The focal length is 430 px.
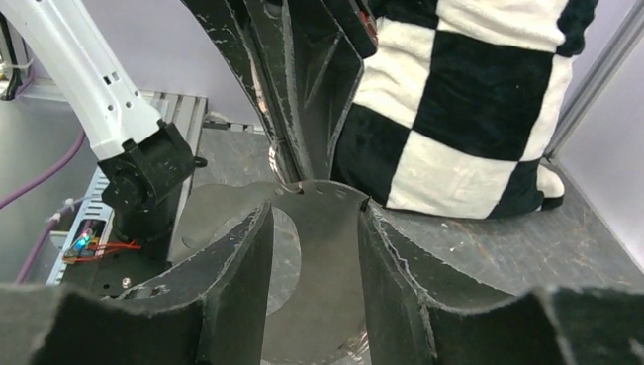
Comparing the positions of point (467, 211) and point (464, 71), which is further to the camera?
point (467, 211)

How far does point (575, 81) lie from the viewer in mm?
817

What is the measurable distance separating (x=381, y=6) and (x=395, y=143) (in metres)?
0.19

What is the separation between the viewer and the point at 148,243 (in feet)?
1.67

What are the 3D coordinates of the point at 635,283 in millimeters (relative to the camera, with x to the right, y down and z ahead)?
(480, 154, 659)

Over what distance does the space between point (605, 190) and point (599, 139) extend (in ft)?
0.32

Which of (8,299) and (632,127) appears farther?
(632,127)

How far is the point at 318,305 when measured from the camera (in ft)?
0.65

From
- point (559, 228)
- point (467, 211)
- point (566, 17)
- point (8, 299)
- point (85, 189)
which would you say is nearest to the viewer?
point (8, 299)

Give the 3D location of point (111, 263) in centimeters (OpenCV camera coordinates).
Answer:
(-23.7, 9.1, 48.1)

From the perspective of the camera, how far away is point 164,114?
713mm

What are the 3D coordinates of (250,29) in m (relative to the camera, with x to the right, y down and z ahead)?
(-0.030, -0.065, 0.179)

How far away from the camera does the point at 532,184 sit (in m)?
0.66

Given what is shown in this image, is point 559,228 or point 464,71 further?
point 559,228

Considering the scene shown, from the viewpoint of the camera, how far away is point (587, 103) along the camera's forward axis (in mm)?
829

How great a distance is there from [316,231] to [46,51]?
344mm

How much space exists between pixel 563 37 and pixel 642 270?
16.64 inches

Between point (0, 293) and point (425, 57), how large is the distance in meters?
0.56

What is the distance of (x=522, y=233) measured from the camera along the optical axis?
0.69 metres

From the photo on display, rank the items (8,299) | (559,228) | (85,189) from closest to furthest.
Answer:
(8,299) < (85,189) < (559,228)

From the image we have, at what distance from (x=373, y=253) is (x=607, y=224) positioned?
0.82m

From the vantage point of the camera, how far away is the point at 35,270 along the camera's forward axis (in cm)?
46.5

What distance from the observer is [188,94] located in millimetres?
766
